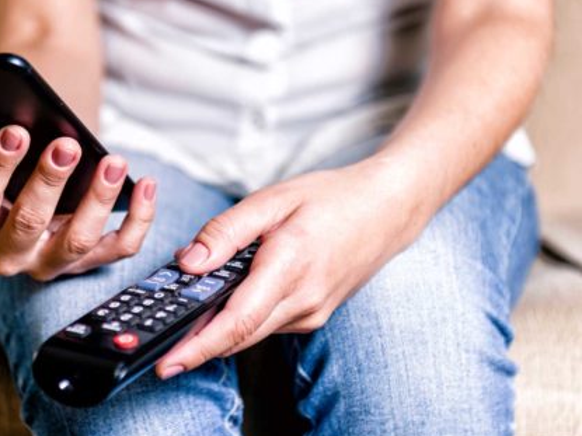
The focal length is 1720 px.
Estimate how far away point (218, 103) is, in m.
1.110
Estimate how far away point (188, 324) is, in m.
0.796
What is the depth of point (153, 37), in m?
1.125
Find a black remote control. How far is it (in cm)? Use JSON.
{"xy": [131, 331], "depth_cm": 78.4}
